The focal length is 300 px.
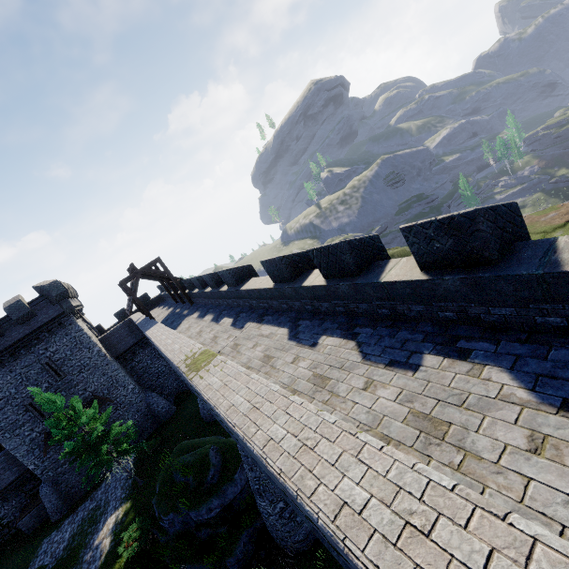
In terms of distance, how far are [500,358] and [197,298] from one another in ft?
62.6

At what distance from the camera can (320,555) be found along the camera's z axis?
12.4 m

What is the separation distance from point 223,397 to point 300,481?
113 inches

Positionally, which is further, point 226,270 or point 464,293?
point 226,270

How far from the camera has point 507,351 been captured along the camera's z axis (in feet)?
14.7

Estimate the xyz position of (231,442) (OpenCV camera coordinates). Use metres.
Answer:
(-3.18, 9.43, 17.89)

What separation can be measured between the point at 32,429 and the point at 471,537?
3462cm

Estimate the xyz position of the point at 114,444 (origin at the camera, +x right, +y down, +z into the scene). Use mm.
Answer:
(-12188, 11533, 21582)

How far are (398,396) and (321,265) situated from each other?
398 centimetres

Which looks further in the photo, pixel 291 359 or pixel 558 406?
pixel 291 359

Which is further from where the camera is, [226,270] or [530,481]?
[226,270]

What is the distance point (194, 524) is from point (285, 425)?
15535 mm

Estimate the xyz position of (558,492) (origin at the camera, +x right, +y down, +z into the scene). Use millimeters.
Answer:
(2613, 1991, 2898)

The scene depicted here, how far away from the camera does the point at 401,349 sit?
5844mm

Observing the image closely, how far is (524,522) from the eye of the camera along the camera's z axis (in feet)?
6.85

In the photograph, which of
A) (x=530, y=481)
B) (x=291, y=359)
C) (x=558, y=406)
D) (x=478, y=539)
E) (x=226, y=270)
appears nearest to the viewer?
(x=478, y=539)

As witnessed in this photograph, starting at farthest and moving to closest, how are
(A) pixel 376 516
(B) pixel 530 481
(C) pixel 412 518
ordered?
(B) pixel 530 481 → (A) pixel 376 516 → (C) pixel 412 518

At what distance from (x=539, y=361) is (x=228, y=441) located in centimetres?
1775

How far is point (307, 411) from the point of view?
166 inches

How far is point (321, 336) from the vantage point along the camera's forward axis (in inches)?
314

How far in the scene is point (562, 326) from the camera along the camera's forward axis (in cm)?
420

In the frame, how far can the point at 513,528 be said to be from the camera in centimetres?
209

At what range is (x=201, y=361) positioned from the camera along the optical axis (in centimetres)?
831
